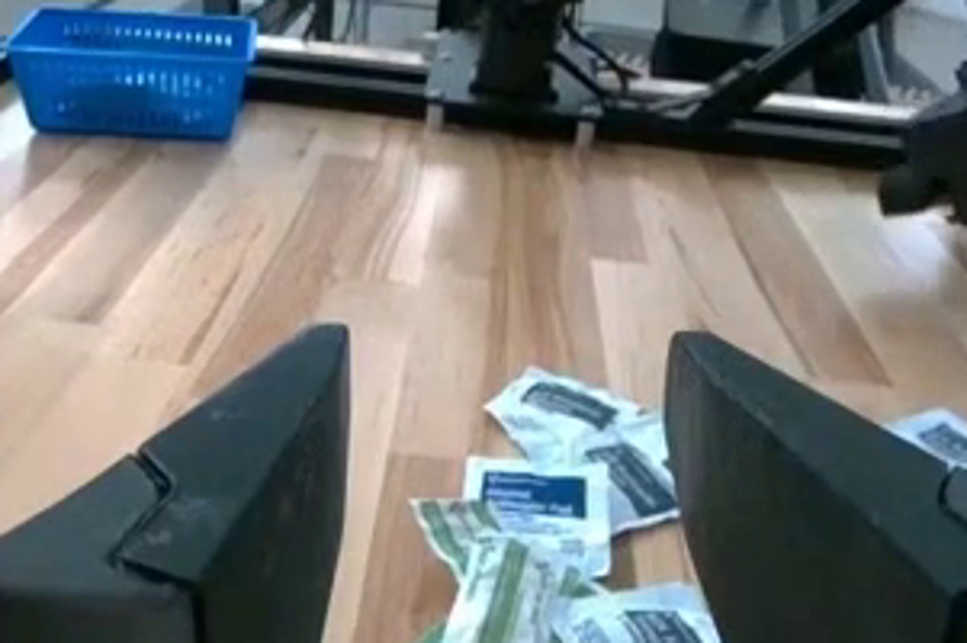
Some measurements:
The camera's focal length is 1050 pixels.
Of the long green-striped strip at 499,618 and the blue bin at 120,72, which one is farther from the camera?
=> the blue bin
Can you estimate how long the blue bin at 120,72 is?
=> about 140 mm
